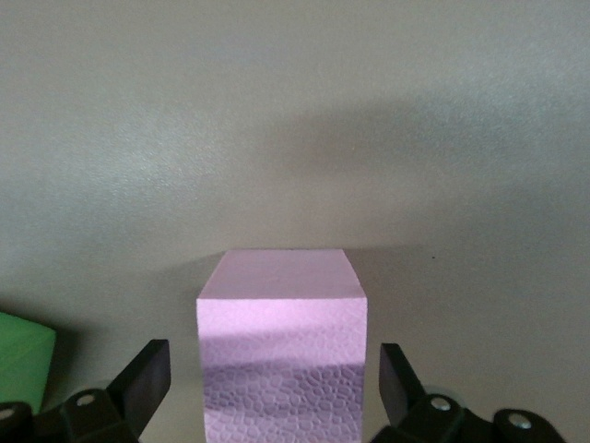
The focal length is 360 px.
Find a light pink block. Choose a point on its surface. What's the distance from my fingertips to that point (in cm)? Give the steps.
Where the fingertips would meet: pixel (275, 360), depth ≈ 16.4 cm
Light pink block: pixel (280, 341), depth ≈ 12.4 cm
Ahead = object depth − fingertip depth = 12.4 − 16.4 = -4.0 cm
Right of the fingertips ≈ 0.4 cm
Down from the fingertips ≈ -2.2 cm
Total distance = √(ahead² + right² + down²) = √((-4.0)² + 0.4² + (-2.2)²) = 4.6 cm
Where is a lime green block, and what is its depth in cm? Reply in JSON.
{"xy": [23, 354], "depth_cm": 16.9}
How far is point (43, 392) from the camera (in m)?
0.195
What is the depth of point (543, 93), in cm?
16.8
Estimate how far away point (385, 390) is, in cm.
14.0
